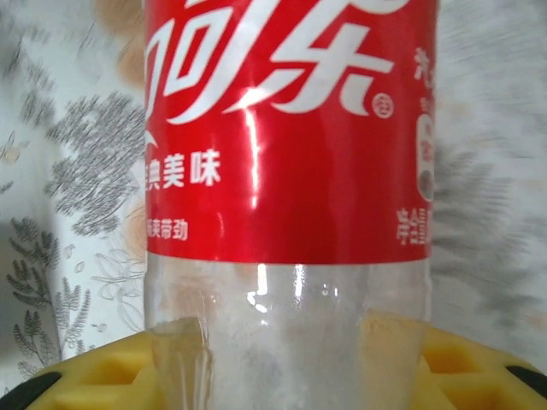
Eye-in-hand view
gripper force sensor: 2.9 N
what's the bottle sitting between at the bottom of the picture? two yellow gripper fingers
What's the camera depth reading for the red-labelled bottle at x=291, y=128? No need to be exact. 0.05 meters.
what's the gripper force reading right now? 2.9 N
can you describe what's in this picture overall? a clear plastic bottle with a red label and white chinese lettering fills the middle of the view, and it looks empty, at least in the part you can see. yellow gripper fingers with black parts sit on either side of its lower part. behind it is a pale surface with a grey leafy plant pattern, a bit blurry in places.
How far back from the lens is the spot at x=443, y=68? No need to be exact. 0.27 meters.
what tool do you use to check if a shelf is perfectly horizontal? a spirit level
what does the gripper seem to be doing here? grasping a bottle, it seems
